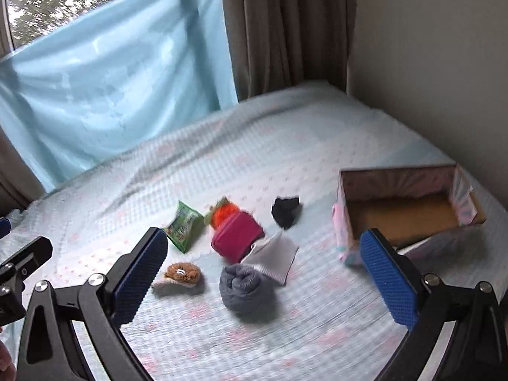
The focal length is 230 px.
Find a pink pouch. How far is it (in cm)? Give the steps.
Pixel: (233, 237)
Edges: (220, 254), (252, 217)
Size in pixels = sqrt((252 - 220)^2 + (254 - 217)^2) = 49 px
True size: about 9.9 cm
Depth = focal length * true size / size in pixels = 230 * 9.9 / 49 = 46.5 cm
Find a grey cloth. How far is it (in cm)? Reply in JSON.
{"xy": [246, 291], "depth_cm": 33.0}
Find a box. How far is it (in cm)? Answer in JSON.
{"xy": [411, 204], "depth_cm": 45.0}
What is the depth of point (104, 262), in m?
0.450
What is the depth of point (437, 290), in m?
0.054
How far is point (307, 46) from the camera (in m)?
0.952
